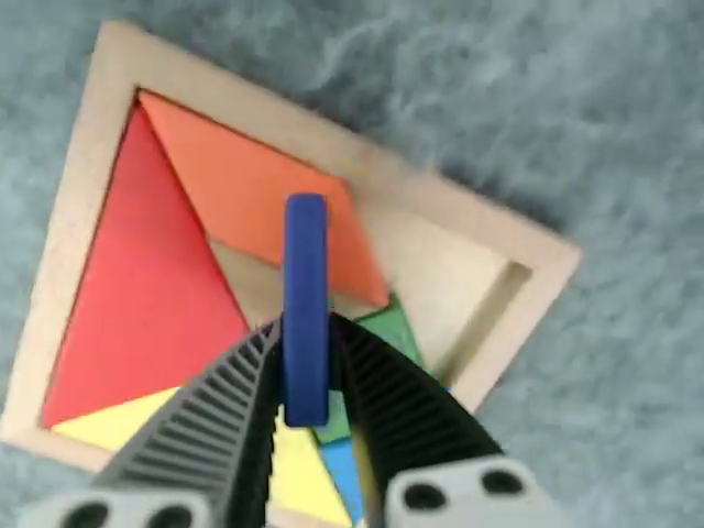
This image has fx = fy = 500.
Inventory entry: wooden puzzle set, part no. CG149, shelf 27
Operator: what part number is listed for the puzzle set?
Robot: The part number listed is CG149.
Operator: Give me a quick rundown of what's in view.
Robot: A tangram-style puzzle sits in a pale wooden frame on a mottled grey-green surface, with red, orange, yellow, green and blue pieces in it. A gripper with black ribbed fingers is holding a dark blue piece over it. Part of the frame is still empty.
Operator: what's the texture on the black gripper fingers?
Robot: Parallel ridges
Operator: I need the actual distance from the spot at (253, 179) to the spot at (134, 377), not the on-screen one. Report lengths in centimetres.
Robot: 6 cm
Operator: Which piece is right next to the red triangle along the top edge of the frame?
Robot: The orange parallelogram-like piece is next to the red triangle there.
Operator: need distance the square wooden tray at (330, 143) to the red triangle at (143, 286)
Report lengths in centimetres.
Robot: 5 cm
